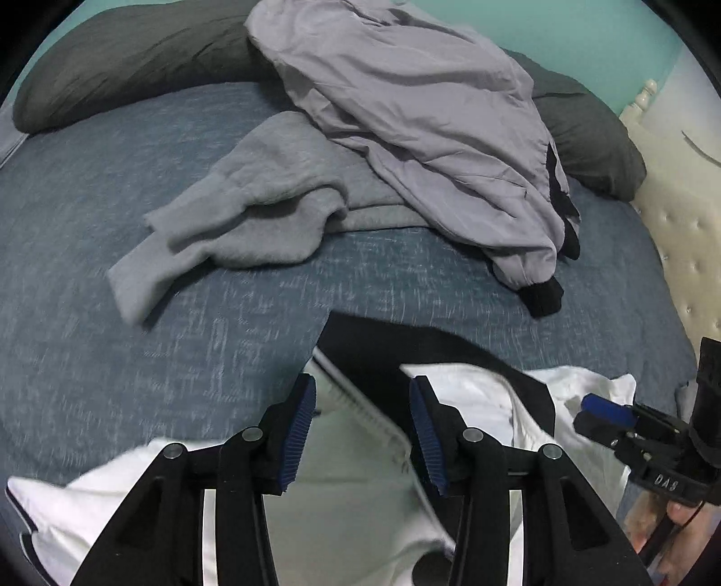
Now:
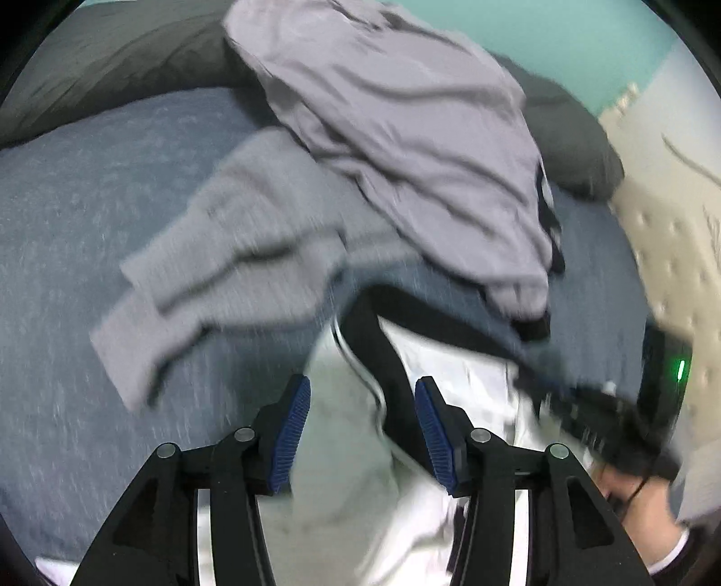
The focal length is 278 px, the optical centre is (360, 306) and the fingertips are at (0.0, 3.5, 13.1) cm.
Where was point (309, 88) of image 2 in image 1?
[319, 74]
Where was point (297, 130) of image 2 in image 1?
[310, 112]
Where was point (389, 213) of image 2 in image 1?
[394, 184]
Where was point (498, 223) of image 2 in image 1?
[504, 196]
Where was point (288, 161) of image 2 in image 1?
[299, 134]
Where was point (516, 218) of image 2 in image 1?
[523, 192]
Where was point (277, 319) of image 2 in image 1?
[274, 257]
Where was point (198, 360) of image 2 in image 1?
[198, 289]
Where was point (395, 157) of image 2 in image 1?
[400, 133]
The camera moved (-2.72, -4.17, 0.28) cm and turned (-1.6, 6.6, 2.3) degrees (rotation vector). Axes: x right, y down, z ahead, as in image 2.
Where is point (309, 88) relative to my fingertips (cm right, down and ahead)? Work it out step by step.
Match in image 1: (319, 74)
Lens distortion: too large to triangulate
Depth ≈ 18.9 cm
Right of the camera ≈ -4.5 cm
Down from the camera ≈ -19.6 cm
Offset = (right, down, depth) - fingertips = (-4.5, -19.6, 18.9) - (0.0, 3.5, 13.1) = (-4.5, -23.1, 5.8) cm
If I closed now, would that point be between the fingertips? no
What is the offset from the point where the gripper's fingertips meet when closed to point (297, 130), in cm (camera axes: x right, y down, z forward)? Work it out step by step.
Match in image 1: (310, 112)
Lens distortion: too large to triangulate
Depth ≈ 22.3 cm
Right of the camera ≈ -6.1 cm
Down from the camera ≈ -16.8 cm
Offset = (right, down, depth) - fingertips = (-6.1, -16.8, 22.3) - (0.0, 3.5, 13.1) = (-6.1, -20.3, 9.2) cm
If I closed now, would that point be between the fingertips? no
